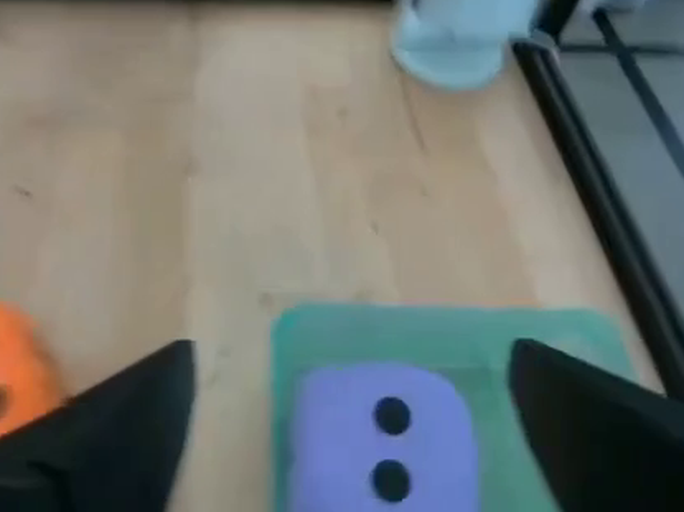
Query: The purple die at (x=378, y=455) sits on which side of the fingers, left or right? Tell me briefly.
Result: Should be right.
Query: Depth to the purple die at (x=378, y=455), please. In inches, please. Answer in a sentence.
Result: It's roughly 8.8 inches from the lens.
